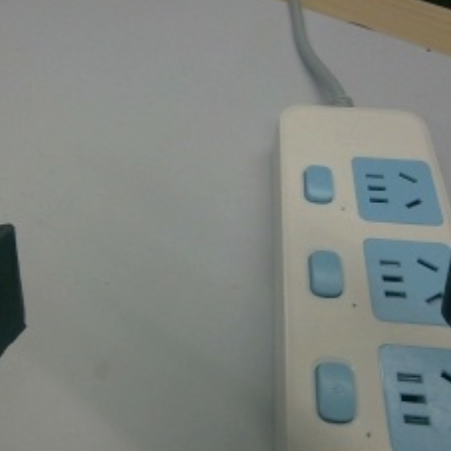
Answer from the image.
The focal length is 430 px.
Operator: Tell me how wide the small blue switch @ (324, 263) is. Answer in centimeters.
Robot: 1.3
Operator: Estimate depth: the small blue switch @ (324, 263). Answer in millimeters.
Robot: 165
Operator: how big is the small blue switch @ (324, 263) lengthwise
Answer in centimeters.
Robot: 1.8
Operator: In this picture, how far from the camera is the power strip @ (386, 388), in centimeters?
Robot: 14.0
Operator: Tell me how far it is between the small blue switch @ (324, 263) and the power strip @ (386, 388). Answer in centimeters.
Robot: 4.7
